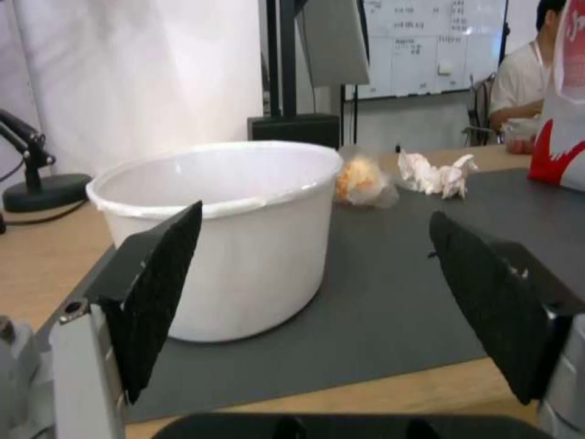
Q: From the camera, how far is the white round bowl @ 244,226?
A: 19.0 centimeters.
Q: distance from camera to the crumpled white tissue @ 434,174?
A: 50.5 centimeters.
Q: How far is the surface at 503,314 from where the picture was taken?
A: 8.4 centimeters.
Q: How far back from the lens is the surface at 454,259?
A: 10.6 centimeters.
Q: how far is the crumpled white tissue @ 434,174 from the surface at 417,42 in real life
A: 281.4 centimeters.
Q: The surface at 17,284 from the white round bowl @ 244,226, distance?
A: 30.1 centimeters.
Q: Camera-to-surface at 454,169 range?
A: 46.2 centimeters.
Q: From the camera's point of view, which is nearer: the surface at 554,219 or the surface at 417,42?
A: The surface at 554,219.
